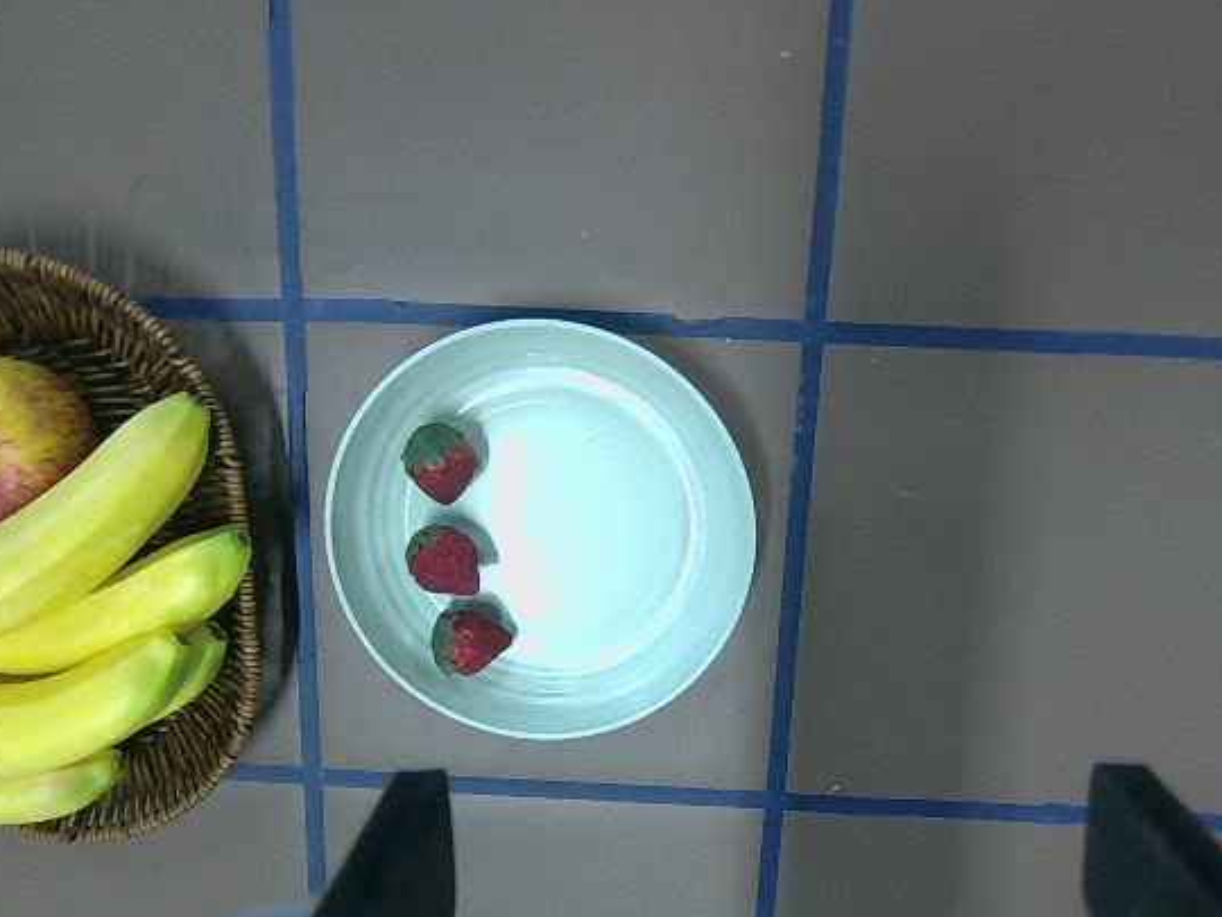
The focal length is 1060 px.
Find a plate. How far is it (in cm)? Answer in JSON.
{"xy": [639, 515], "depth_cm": 49.8}
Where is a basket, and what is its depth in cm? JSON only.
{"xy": [186, 766], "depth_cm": 51.2}
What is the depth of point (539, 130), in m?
0.462
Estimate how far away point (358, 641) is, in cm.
52.6
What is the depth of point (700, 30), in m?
0.450
